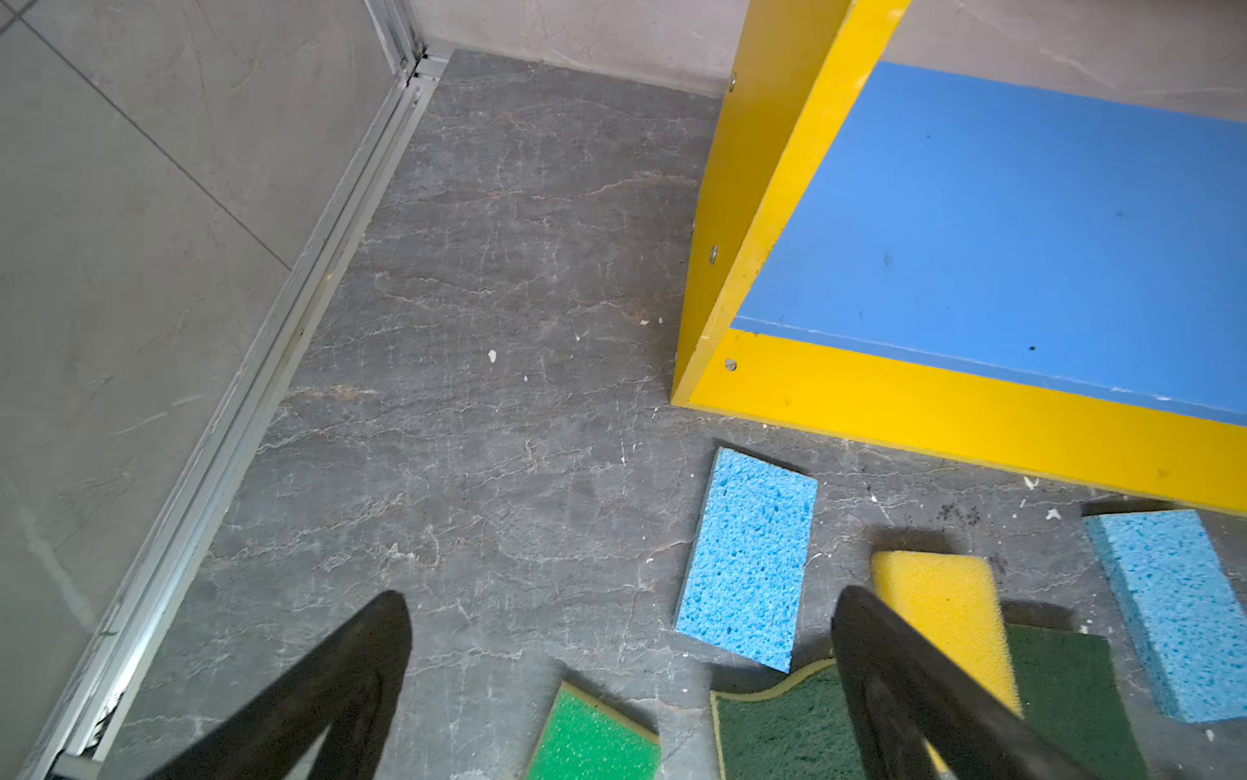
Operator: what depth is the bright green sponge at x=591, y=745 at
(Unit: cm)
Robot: 25.7 centimeters
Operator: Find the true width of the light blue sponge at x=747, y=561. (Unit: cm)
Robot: 7.7 centimeters
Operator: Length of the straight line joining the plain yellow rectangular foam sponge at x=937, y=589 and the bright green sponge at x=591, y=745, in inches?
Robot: 9.4 inches
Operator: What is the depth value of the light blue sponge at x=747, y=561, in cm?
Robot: 30.2 centimeters
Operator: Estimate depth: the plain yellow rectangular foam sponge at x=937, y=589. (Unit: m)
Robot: 0.289 meters
